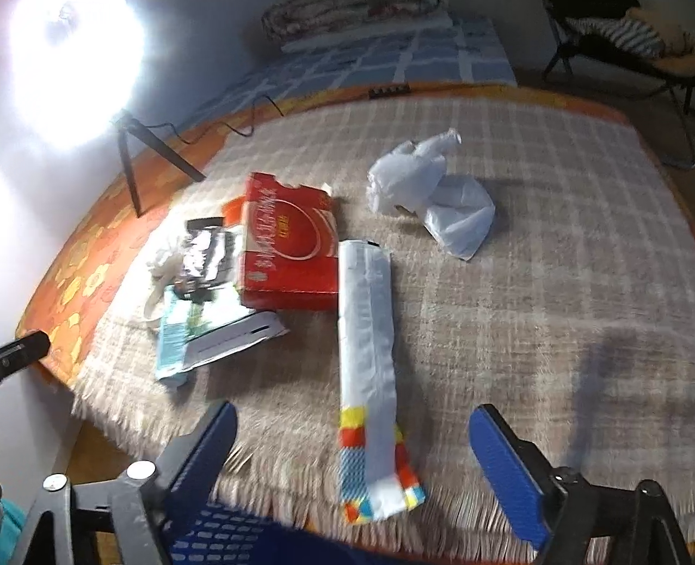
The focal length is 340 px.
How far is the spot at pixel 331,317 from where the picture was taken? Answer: ~0.250 meters
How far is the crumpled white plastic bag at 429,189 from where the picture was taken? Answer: ~0.267 meters
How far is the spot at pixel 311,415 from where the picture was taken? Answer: ~0.210 meters
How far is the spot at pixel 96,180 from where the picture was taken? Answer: ~0.714 meters
